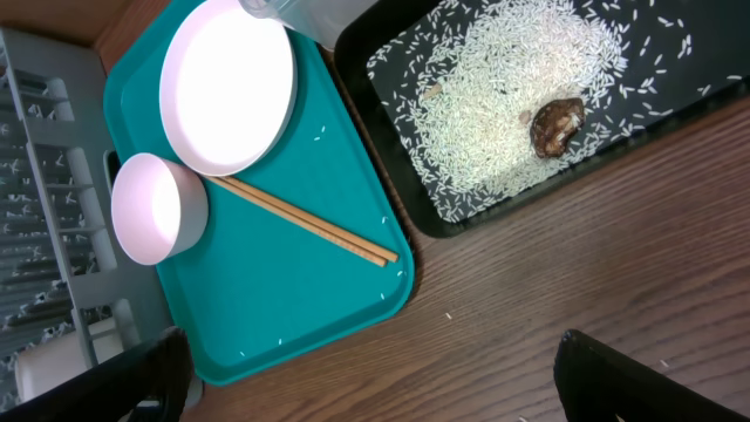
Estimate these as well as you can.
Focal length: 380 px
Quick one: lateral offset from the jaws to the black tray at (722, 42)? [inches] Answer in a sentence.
Measured left/right from the fingertips, the black tray at (722, 42) sits 8.5 in to the right.
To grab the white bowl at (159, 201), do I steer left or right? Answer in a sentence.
Relative to my fingers, the white bowl at (159, 201) is on my left.
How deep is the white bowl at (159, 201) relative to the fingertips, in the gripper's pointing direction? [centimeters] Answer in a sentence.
The approach-axis offset between the TCP and the white bowl at (159, 201) is 33.4 cm.
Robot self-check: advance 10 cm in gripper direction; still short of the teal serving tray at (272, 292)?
yes
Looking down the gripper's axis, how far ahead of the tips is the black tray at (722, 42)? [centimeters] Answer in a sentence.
The axial distance from the jaws to the black tray at (722, 42) is 18.5 cm.
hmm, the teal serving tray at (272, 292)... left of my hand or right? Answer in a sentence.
Measured against the claw, the teal serving tray at (272, 292) lies left.
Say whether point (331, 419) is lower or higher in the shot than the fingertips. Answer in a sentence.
Point (331, 419) is lower in the shot.
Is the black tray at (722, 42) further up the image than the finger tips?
Yes.
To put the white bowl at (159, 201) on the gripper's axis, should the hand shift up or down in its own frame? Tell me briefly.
It's down.
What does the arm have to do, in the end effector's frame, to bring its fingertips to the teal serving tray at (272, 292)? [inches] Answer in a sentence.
Move the gripper 4.1 in to the left, 6.7 in down and 9.8 in forward.
